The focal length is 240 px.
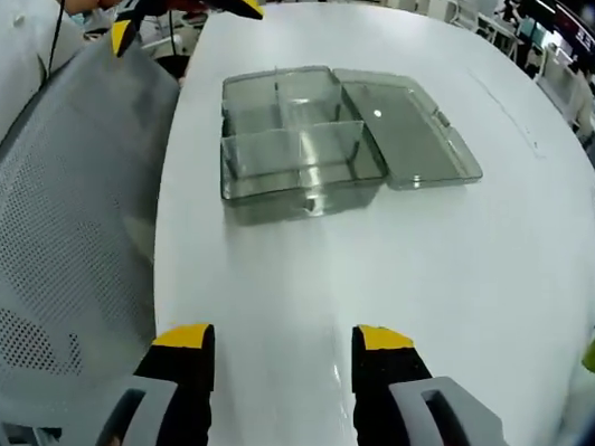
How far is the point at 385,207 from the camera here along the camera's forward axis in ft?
0.643

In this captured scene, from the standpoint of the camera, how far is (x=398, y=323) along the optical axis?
0.154 metres

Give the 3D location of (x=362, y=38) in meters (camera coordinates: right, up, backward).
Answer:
(0.142, 0.380, -0.366)

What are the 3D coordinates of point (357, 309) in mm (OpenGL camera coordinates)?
(44, -62, -160)

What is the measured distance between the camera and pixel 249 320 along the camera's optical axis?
0.518 feet

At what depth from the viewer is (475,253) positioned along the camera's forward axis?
0.574 feet

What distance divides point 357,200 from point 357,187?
25 mm

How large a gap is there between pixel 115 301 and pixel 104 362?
0.054 metres

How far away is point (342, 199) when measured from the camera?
173 mm

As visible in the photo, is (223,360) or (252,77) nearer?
(223,360)

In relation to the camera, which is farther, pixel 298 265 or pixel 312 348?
pixel 298 265

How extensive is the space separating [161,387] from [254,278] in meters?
0.120

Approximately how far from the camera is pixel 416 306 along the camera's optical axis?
159mm

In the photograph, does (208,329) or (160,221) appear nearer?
(208,329)

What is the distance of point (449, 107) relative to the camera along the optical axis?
0.266 meters

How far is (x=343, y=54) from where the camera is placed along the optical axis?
0.323m

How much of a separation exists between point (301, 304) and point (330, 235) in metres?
0.059

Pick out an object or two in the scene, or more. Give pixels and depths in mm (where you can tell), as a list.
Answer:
- white table [372, 272]: 172 mm
- clear rectangular plastic box [299, 144]
